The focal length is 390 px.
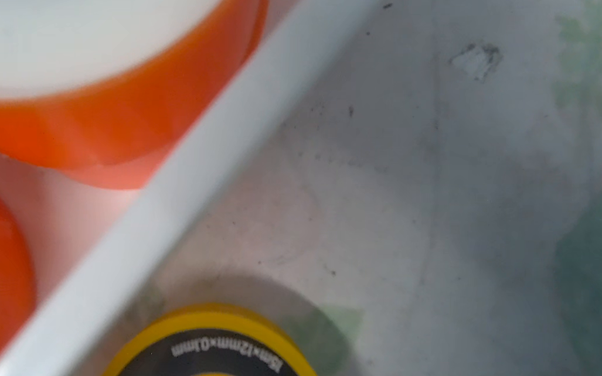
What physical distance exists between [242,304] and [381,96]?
0.208 feet

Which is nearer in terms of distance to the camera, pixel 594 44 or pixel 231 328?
pixel 231 328

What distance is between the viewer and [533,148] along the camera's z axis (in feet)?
0.397

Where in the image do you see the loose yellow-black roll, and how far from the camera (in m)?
(227, 352), 0.083 m

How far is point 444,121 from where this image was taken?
4.64 inches

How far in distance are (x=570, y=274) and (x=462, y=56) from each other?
0.193 ft

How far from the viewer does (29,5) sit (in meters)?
0.055

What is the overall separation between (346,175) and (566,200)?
5.6 cm

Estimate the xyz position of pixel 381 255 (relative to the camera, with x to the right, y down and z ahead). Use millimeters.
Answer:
(19, 17, 108)

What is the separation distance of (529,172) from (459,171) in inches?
0.70

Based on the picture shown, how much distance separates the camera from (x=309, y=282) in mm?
103

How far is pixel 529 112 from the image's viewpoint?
0.402 feet

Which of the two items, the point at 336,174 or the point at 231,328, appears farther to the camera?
the point at 336,174

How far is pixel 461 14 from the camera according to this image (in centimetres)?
12.5

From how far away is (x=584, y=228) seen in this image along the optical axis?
11.9 cm

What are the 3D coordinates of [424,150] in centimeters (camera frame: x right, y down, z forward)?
(3.1, -0.8, 11.5)

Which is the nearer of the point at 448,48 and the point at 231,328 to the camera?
the point at 231,328

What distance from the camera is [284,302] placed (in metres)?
0.100
